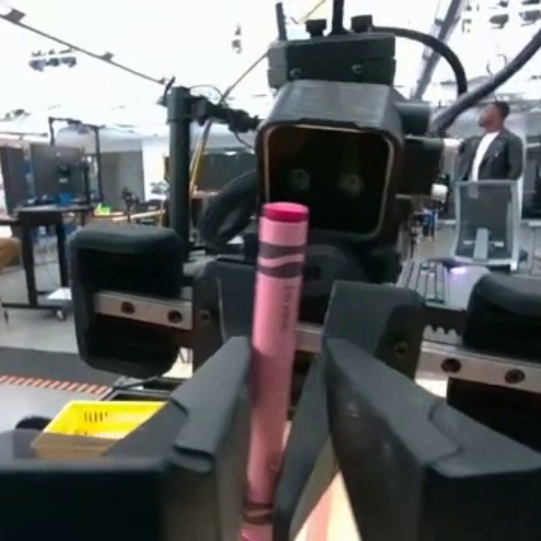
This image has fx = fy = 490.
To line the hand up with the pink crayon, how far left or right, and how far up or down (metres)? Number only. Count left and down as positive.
(+0.003, -0.032)

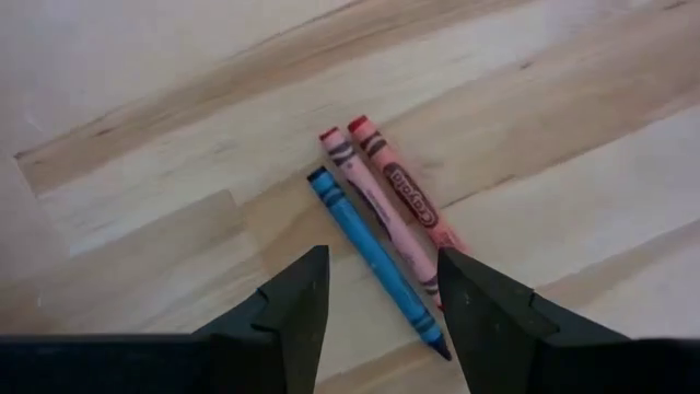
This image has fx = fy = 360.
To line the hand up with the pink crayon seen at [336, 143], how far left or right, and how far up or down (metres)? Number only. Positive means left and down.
(+0.016, -0.030)

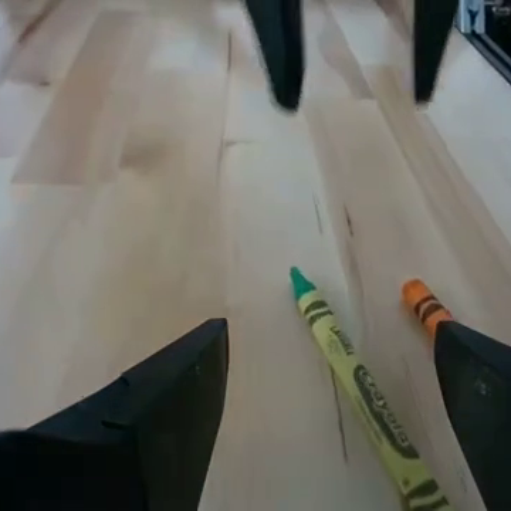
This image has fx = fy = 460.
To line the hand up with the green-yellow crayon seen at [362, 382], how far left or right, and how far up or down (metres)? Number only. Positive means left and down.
(-0.010, +0.022)

